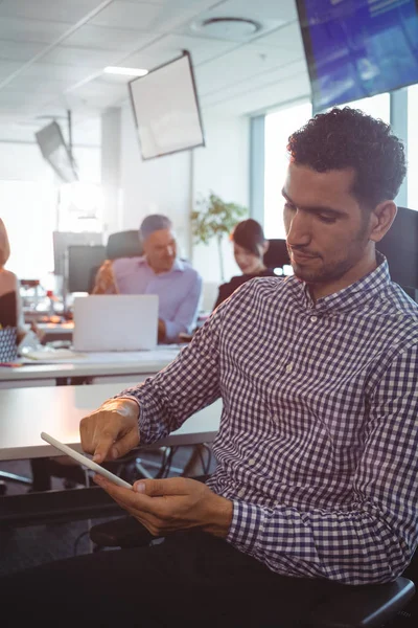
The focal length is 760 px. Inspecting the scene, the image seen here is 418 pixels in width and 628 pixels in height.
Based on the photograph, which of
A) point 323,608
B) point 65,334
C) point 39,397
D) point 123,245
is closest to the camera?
point 323,608

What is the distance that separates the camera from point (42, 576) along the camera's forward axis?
129 cm

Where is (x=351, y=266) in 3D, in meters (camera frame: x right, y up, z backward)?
(0.25, 0.08, -1.37)

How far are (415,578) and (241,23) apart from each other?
18.5 ft

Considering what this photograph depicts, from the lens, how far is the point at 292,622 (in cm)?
117

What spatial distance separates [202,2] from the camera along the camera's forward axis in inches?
226

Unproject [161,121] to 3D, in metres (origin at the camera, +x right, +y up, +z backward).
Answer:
(-0.44, 1.79, -7.15)

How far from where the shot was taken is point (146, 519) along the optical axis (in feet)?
3.79

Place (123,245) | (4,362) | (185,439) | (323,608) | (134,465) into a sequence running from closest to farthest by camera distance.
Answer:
(323,608)
(185,439)
(4,362)
(134,465)
(123,245)

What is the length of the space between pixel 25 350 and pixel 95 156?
10417 mm

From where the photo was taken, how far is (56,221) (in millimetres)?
10938

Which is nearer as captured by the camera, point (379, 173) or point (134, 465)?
point (379, 173)

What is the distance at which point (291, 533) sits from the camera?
3.90 feet

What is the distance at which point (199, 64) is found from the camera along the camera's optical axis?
764cm

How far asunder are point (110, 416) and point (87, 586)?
31cm

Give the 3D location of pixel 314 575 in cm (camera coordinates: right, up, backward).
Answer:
(16, -41, -120)

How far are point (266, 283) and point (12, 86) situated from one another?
322 inches

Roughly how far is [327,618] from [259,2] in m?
5.48

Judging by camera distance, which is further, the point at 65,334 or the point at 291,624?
the point at 65,334

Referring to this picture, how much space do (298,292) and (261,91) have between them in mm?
7663

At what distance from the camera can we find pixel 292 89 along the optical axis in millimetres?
8547

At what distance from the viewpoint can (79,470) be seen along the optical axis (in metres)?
3.29

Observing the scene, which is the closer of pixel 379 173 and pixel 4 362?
pixel 379 173
